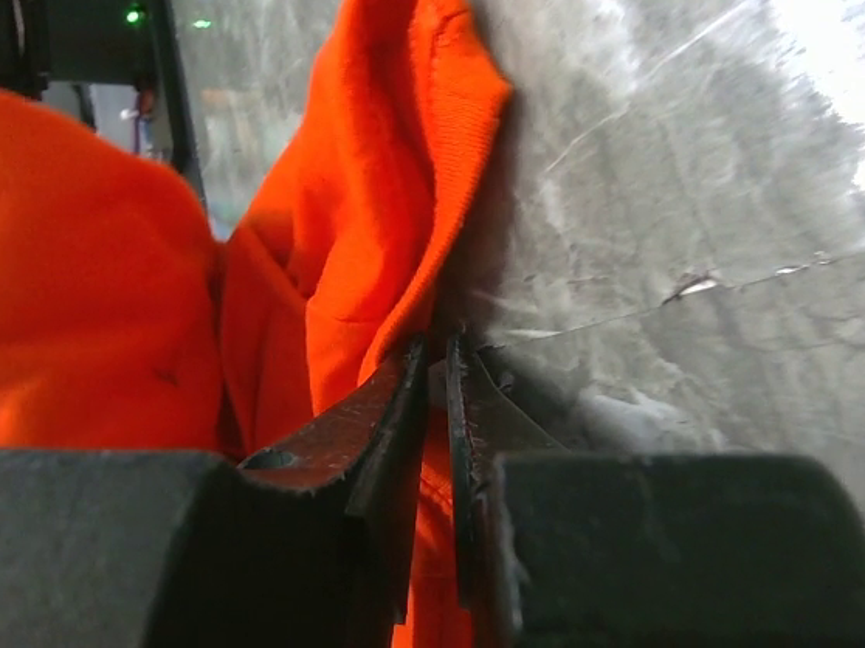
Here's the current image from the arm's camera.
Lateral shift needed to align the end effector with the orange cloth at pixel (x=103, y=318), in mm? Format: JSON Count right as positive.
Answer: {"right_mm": -91}
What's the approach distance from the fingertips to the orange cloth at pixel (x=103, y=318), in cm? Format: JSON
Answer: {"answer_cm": 1.3}
